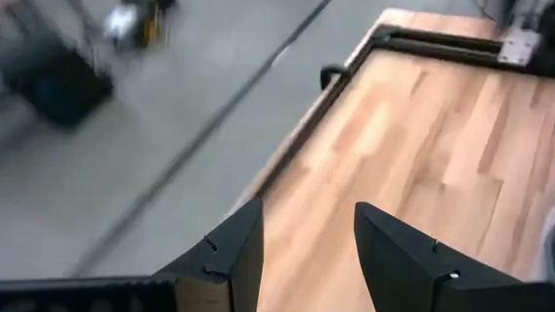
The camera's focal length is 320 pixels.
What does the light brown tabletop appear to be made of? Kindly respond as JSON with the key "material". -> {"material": "wood"}
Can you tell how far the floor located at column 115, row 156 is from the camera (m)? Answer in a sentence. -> Along the camera's viewing axis, the floor located at column 115, row 156 is 2.16 meters out.
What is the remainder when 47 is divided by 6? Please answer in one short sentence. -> The remainder is 5.
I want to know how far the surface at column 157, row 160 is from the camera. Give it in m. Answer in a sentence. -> The depth of the surface at column 157, row 160 is 2.02 meters.
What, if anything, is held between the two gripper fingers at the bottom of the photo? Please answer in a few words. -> Nothing; the gripper is empty.
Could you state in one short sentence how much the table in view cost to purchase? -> The price of the table cannot be determined from the photo.
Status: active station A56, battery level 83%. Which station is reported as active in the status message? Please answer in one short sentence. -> The active station is A56.
